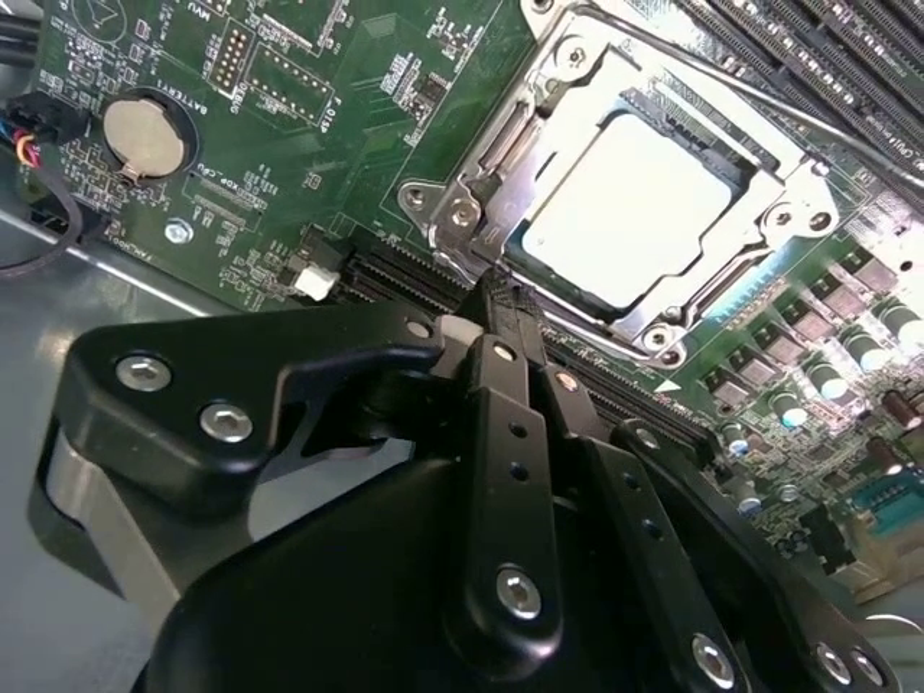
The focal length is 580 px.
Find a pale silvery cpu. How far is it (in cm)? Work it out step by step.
Pixel: (637, 210)
Endpoints: (577, 285), (683, 150)
Apparent span = √((683 - 577)² + (285 - 150)²) = 172 px
Actual span ≈ 4.3 cm
Depth = focal length × actual span / apparent span = 580 × 4.3 / 172 = 14.5 cm
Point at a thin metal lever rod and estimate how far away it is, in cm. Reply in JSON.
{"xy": [825, 126], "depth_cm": 13.8}
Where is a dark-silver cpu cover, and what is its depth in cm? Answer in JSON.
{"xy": [750, 159], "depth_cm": 14.1}
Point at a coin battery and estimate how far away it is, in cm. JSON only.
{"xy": [143, 137], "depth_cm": 14.3}
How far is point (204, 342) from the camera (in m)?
0.080
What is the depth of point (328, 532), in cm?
6.7
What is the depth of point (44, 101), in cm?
14.0
